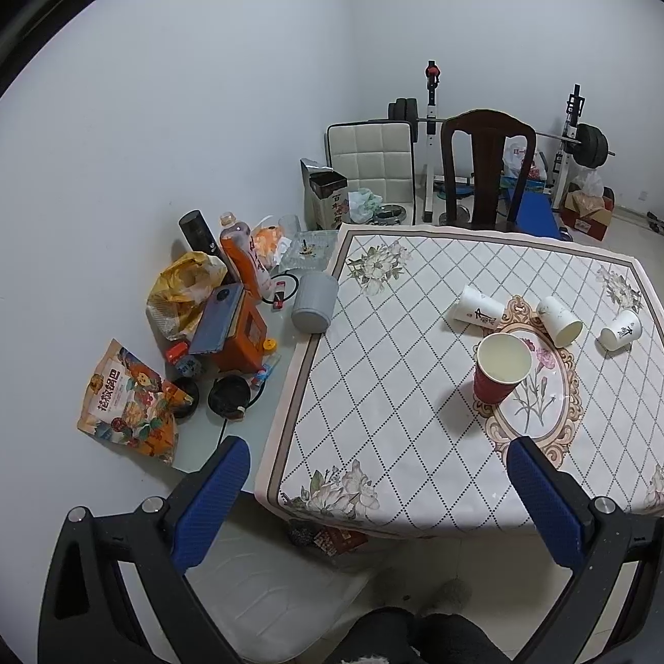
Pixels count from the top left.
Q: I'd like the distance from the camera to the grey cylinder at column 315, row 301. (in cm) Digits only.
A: 59.2
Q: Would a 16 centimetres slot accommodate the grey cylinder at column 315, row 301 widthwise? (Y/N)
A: Y.
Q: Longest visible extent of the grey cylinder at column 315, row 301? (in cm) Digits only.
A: 12.7
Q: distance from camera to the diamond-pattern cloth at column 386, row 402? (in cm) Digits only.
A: 53.8
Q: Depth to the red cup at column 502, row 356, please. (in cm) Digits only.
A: 45.3
